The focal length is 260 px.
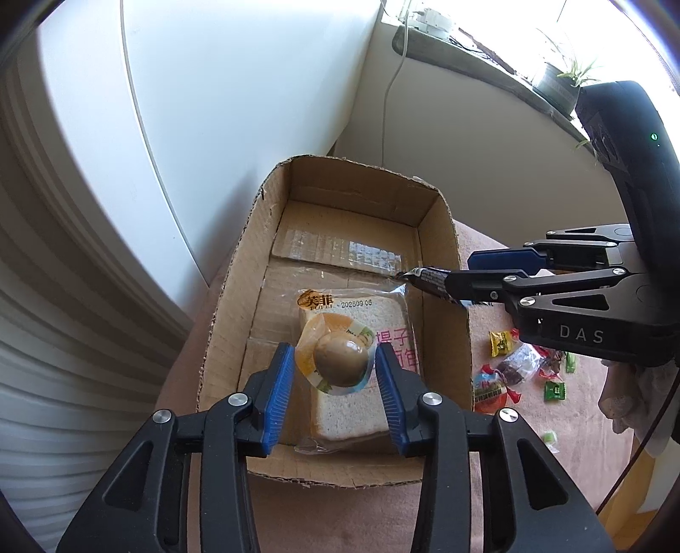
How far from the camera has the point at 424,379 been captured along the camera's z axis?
205 millimetres

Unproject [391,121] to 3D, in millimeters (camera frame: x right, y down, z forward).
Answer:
(144, -412, 568)

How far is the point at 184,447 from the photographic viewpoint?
0.059m

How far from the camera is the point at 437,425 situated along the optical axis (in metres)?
0.064

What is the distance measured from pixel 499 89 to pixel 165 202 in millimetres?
688

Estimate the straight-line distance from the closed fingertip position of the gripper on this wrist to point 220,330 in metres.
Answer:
0.074

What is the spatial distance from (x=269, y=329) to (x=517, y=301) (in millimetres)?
177

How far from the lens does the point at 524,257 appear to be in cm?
13.2

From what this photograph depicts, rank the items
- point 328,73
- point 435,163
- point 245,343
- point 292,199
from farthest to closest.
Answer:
point 435,163 > point 328,73 > point 292,199 > point 245,343

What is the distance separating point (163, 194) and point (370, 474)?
20.7 cm

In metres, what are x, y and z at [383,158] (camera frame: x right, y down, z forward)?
(0.138, -0.347, 0.670)

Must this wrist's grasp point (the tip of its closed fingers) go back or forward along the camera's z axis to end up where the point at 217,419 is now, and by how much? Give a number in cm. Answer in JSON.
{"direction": "back", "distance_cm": 6.5}

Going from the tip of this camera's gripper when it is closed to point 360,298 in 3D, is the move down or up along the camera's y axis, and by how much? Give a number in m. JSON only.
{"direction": "up", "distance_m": 0.023}

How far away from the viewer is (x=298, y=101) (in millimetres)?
254

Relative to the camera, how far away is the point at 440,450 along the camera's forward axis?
5.4 cm

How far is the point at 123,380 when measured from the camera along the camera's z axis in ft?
0.865

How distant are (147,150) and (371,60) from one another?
615 mm

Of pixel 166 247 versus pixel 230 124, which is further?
pixel 230 124

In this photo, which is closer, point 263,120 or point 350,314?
point 350,314

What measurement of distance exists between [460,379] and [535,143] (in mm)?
678

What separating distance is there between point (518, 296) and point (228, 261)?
0.239 m

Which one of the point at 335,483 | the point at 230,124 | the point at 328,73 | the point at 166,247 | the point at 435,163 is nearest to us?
the point at 335,483

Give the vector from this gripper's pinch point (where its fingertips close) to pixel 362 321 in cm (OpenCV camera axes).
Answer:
(2.0, -0.7, 5.0)

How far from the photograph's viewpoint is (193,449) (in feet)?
0.199

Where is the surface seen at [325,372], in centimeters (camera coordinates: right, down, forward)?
(-0.5, 4.3, 11.9)

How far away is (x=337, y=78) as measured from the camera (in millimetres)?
348

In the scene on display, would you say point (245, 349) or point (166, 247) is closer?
point (166, 247)
